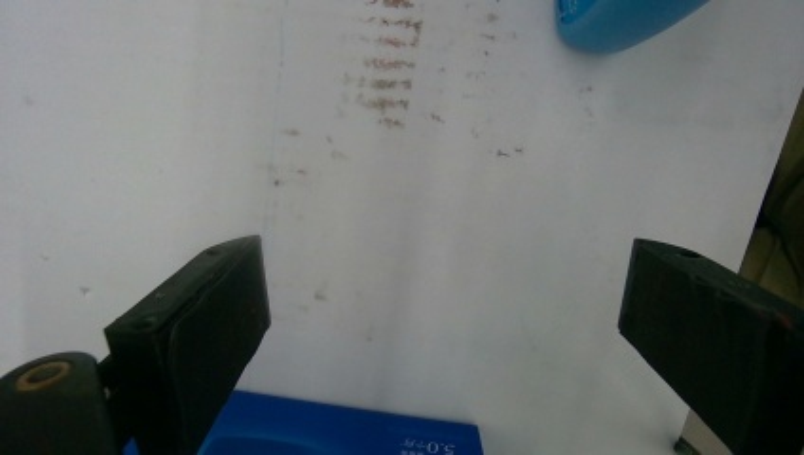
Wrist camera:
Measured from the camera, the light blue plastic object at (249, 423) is 25.1 cm away.
